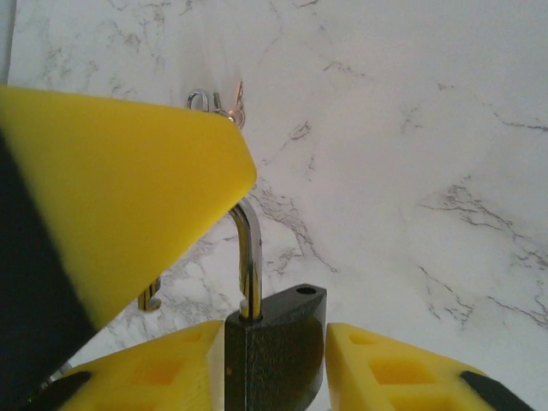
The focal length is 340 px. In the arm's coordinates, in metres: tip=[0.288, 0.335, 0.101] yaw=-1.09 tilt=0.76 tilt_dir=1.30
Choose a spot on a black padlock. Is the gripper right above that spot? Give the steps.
Black padlock: pixel (274, 330)
Going straight down, the gripper lands at: (275, 338)
Gap right in the picture ≈ 0.007 m
Gap up in the picture ≈ 0.005 m
Picture right, in the arm's axes = (cos(yaw), sin(yaw)) = (cos(-1.09), sin(-1.09)) = (0.462, -0.887)
Picture up, in the arm's axes = (-sin(yaw), cos(yaw)) = (0.887, 0.462)
Move = gap right · picture right + gap up · picture up = 0.007 · (0.462, -0.887) + 0.005 · (0.887, 0.462) = (0.008, -0.004) m
Target = tip + move = (0.288, 0.335) + (0.008, -0.004) = (0.296, 0.331) m
Distance to move = √(0.008² + (-0.004)²) = 0.009 m
Lined up (within 0.02 m)? 0.009 < 0.02, so yes
